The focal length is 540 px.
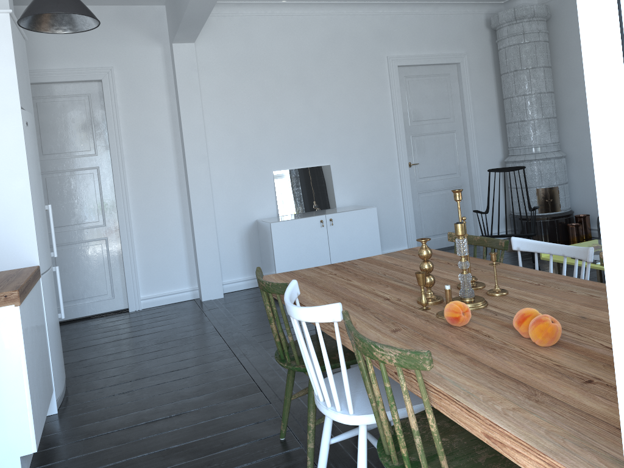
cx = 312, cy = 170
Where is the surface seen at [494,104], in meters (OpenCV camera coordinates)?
(2.42, -0.87, 7.10)

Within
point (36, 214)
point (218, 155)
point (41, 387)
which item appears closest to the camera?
point (41, 387)

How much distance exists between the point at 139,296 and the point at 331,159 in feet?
8.38

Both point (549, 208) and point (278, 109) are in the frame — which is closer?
point (278, 109)

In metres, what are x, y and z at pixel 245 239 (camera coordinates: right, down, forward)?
(-0.72, 0.76, 5.87)

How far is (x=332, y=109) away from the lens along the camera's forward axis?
6.27 meters

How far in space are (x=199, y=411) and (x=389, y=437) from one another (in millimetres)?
1808

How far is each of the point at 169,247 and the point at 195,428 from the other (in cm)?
299

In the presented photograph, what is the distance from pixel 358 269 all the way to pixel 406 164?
12.8ft

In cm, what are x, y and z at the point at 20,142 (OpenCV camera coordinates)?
(-169, -16, 312)

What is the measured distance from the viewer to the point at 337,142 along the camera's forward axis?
248 inches

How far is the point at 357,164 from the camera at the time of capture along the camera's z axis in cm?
637

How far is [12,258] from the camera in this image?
3.09m

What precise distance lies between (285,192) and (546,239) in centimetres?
325

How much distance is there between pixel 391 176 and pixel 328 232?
1.34 meters

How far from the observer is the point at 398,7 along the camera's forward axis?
658cm

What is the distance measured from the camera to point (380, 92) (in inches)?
256

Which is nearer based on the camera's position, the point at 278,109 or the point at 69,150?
the point at 69,150

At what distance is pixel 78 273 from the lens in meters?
5.32

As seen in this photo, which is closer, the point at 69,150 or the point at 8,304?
the point at 8,304

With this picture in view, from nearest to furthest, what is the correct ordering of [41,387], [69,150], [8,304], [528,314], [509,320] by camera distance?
[528,314] → [509,320] → [8,304] → [41,387] → [69,150]

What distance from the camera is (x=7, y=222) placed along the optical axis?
10.1 feet

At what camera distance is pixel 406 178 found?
259 inches
